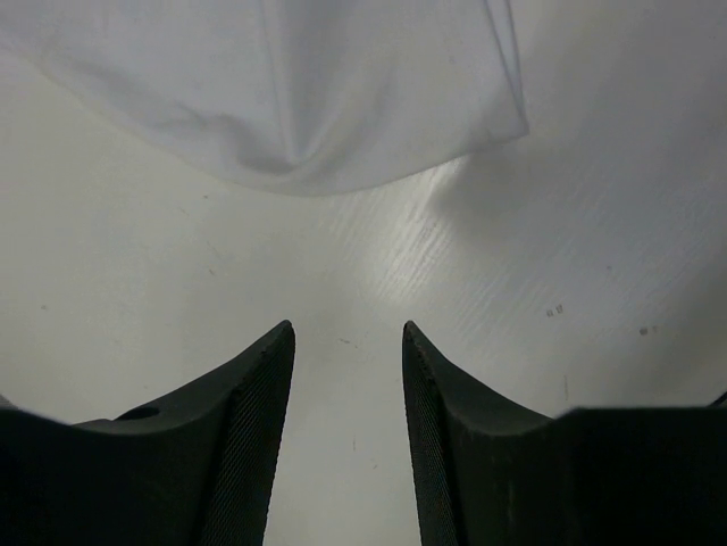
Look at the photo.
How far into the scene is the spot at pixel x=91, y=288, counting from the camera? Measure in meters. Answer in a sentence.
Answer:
The distance between the camera and the spot at pixel x=91, y=288 comes out to 0.346 m.
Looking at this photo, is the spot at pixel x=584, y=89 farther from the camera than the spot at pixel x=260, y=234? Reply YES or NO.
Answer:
NO.
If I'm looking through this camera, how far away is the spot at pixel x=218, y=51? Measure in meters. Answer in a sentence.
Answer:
The spot at pixel x=218, y=51 lies at roughly 0.238 m from the camera.
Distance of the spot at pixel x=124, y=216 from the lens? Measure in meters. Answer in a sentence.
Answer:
From the lens, the spot at pixel x=124, y=216 is about 0.306 m away.
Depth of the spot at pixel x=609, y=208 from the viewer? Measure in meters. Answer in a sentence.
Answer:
The scene depth at the spot at pixel x=609, y=208 is 0.197 m.
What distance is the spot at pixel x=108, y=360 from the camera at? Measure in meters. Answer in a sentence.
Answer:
From where the picture was taken, the spot at pixel x=108, y=360 is about 0.369 m away.
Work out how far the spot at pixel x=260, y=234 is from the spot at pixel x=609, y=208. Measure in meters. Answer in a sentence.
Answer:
The straight-line distance between the spot at pixel x=260, y=234 and the spot at pixel x=609, y=208 is 0.187 m.
